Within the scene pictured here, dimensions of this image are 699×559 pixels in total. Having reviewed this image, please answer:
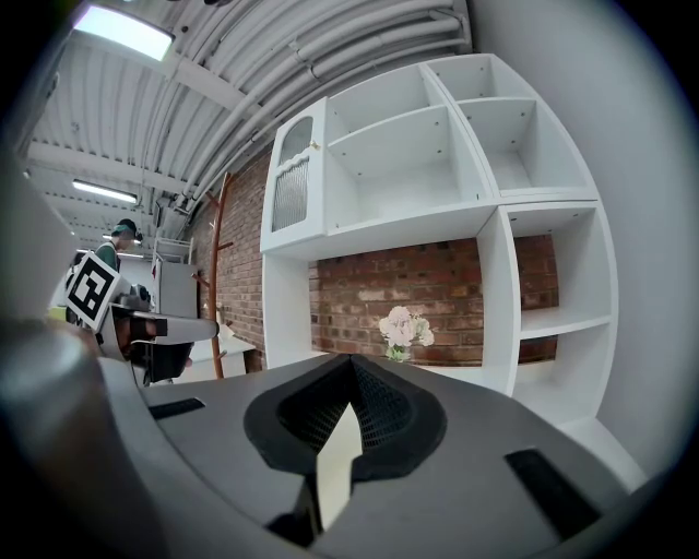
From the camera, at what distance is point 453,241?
546 mm

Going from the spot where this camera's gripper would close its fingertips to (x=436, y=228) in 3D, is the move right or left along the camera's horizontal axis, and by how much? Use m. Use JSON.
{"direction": "right", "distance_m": 0.229}

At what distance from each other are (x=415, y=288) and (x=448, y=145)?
1.717 ft

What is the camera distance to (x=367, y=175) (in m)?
0.618

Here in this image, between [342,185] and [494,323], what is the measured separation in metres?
0.618

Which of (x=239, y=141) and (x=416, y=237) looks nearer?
(x=416, y=237)

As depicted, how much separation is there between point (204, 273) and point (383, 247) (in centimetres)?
240.3

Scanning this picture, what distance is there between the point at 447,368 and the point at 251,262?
4.420 feet

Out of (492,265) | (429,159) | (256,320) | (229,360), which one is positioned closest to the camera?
(492,265)

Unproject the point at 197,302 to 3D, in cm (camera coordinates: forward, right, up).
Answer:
(181.0, -215.6, -40.2)

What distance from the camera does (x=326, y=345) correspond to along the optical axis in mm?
782

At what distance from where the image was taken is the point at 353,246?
0.548 meters

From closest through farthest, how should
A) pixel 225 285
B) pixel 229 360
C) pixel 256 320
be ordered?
1. pixel 229 360
2. pixel 256 320
3. pixel 225 285

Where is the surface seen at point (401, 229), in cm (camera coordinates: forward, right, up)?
(40.7, 12.9, 11.4)

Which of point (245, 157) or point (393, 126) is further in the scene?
point (245, 157)

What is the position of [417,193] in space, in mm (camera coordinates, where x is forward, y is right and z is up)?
(549, 244, 296)

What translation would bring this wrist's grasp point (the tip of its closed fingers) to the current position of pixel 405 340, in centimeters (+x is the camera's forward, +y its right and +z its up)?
(28.2, 14.4, -11.2)

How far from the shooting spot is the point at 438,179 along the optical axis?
0.513 meters

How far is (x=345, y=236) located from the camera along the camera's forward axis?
44.7 centimetres

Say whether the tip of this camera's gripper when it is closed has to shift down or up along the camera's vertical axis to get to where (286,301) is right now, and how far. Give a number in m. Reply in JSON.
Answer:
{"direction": "down", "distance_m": 0.059}

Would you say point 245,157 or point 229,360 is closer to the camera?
point 229,360

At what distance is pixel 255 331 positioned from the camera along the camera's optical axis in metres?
1.089

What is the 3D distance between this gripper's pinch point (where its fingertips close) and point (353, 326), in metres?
0.638

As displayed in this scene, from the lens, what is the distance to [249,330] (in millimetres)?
1127

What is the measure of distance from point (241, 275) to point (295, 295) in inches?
33.71

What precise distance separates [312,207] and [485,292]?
555 mm

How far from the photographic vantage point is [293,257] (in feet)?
2.189
